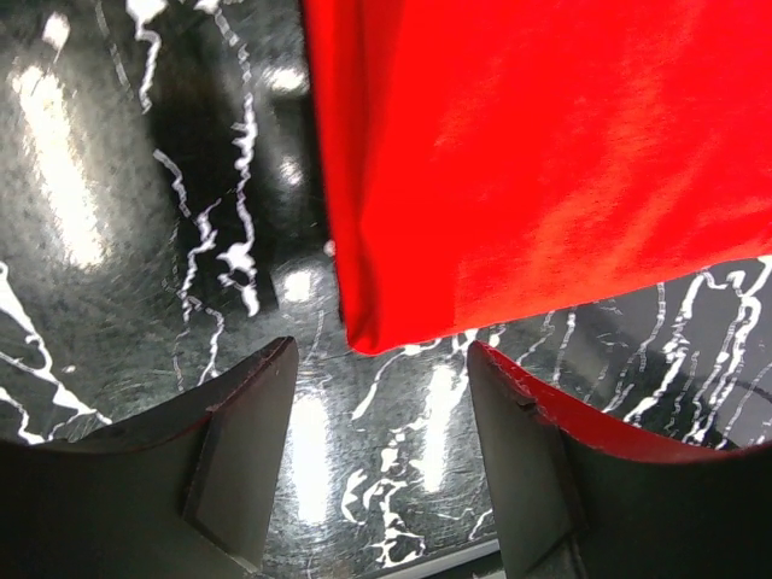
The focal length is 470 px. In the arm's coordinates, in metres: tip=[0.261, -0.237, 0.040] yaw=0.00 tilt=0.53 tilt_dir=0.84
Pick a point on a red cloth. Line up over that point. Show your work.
Red cloth: pixel (532, 156)
Where the gripper would land: (366, 332)
Error right in the picture ≈ 0.055 m
Error up in the picture ≈ 0.057 m
Picture right, in the arm's axes = (cos(yaw), sin(yaw)) = (cos(0.00), sin(0.00)) = (1.000, 0.000)
Picture up, in the arm's axes = (-sin(yaw), cos(yaw)) = (0.000, 1.000)
Move = error right × picture right + error up × picture up = 0.055 × (1.000, 0.000) + 0.057 × (0.000, 1.000) = (0.055, 0.057) m
New position = tip + move = (0.261, -0.237) + (0.055, 0.057) = (0.316, -0.180) m
Length of the move = √(0.055² + 0.057²) = 0.079 m
Lined up before moving (within 0.02 m)? 0.079 ≥ 0.02, so no
